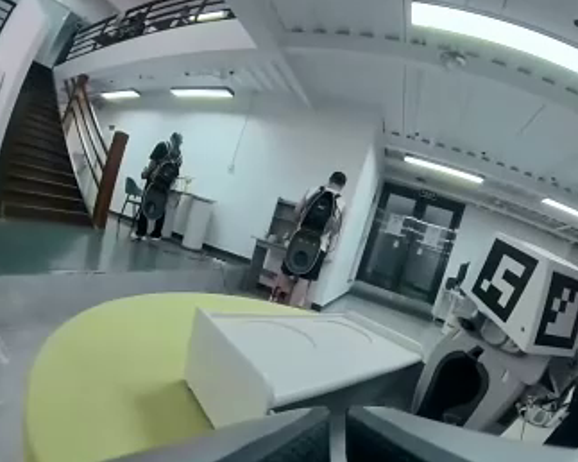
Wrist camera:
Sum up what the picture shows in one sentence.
The picture shows a wide indoor hall with two people wearing backpacks in the background and a white object on a yellow-green surface up front.
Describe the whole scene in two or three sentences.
A white, box-like object sits on a rounded yellow-green surface in the foreground, with a white cube bearing black square markers to the right. Behind them, two people wearing backpacks stand near a white wall in a large indoor space. There is a staircase on the left, dark double doors on the right, and bright lights on the ceiling.
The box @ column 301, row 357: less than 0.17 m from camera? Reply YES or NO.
NO
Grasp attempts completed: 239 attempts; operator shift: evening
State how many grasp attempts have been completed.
239 grasp attempts have been completed.
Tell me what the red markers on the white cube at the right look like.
The markers are black, not red.
